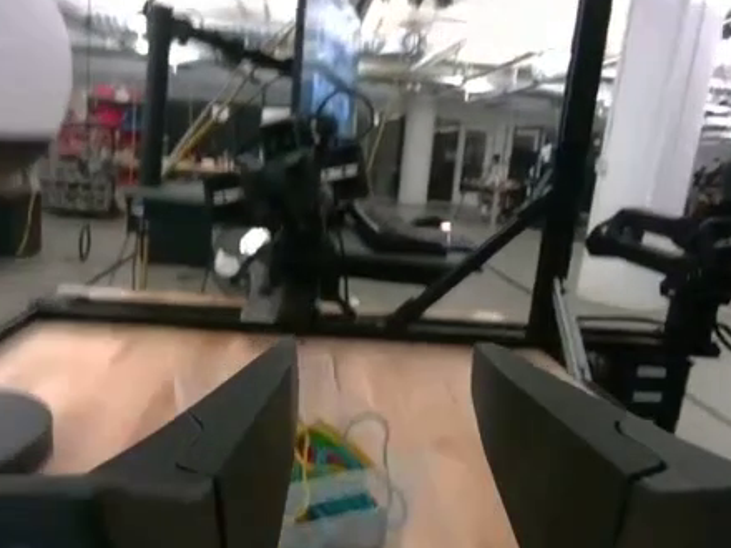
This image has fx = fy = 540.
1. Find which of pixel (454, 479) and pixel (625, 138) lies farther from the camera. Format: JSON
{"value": "pixel (625, 138)"}
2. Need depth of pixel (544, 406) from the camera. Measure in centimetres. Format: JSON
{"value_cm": 7.9}
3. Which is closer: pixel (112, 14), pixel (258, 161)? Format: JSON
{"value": "pixel (258, 161)"}
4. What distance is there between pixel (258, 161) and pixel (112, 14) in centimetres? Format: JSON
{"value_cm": 369.2}
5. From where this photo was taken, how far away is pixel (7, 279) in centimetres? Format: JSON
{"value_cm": 267.9}
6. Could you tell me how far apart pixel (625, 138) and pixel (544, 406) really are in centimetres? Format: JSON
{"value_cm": 361.9}
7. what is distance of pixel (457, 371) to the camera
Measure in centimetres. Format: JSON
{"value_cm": 51.3}
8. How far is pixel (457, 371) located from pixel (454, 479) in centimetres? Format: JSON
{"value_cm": 15.6}
